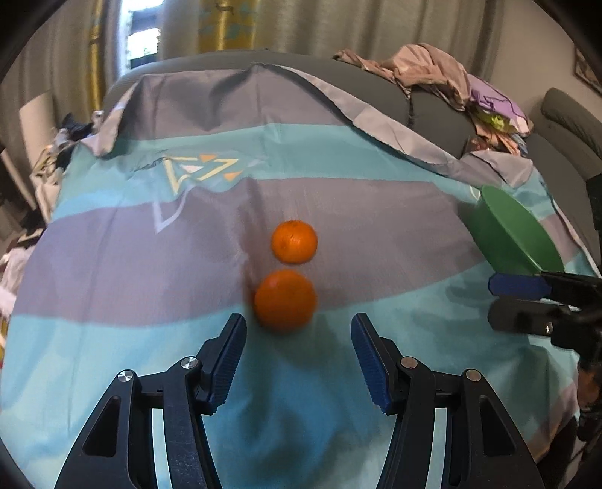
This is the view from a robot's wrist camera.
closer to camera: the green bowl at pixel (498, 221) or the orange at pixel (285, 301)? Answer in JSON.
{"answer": "orange"}
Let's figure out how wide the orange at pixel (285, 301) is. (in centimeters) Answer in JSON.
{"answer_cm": 4.2}
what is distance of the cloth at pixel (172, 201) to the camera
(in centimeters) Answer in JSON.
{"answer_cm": 25.2}
